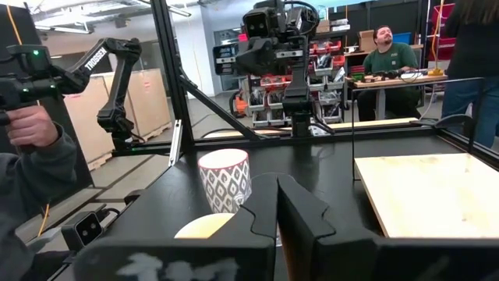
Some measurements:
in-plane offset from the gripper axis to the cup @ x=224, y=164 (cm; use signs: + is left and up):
(4.5, -8.1)
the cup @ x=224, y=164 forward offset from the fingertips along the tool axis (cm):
19.2
